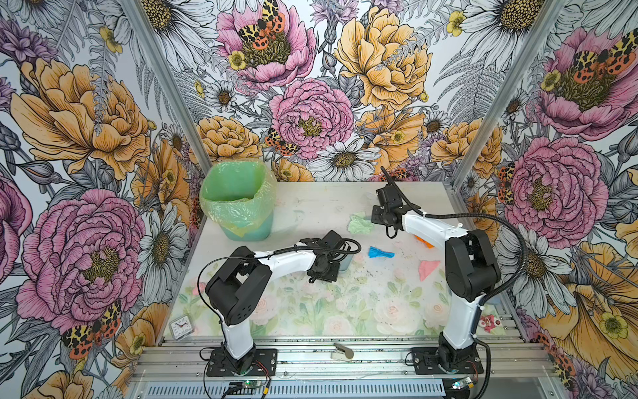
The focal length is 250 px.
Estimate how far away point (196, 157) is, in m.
1.084
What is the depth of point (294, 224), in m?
1.071
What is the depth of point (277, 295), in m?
0.886
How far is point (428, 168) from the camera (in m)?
1.223
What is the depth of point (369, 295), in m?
0.887
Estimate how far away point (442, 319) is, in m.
0.846
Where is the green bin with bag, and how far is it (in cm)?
(235, 194), 106.0 cm
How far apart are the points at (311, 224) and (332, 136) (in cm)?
38.6
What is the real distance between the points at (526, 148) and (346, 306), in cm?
80.9
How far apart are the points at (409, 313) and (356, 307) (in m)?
0.180
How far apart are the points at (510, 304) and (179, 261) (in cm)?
124.3
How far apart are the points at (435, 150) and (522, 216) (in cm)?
43.5
